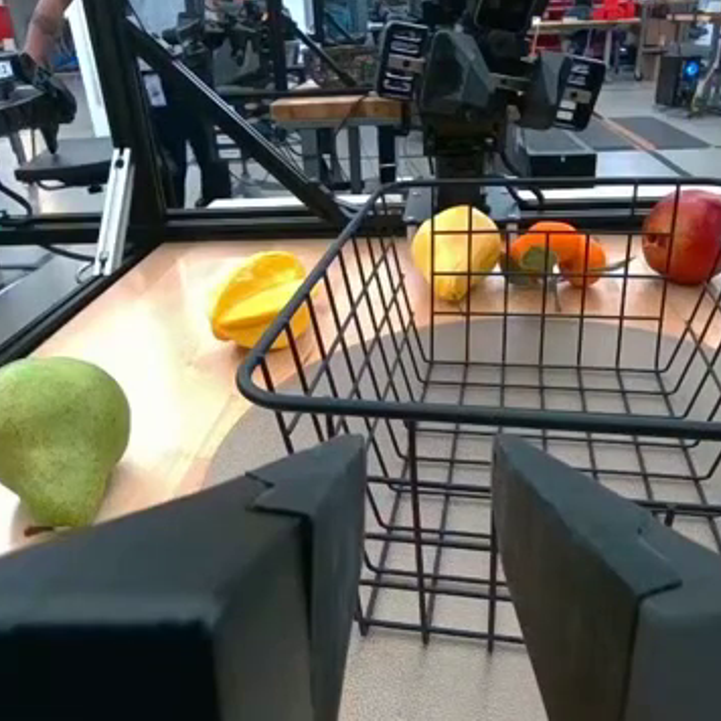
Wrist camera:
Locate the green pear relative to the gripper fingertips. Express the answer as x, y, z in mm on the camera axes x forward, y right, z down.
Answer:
(226, -175, 9)
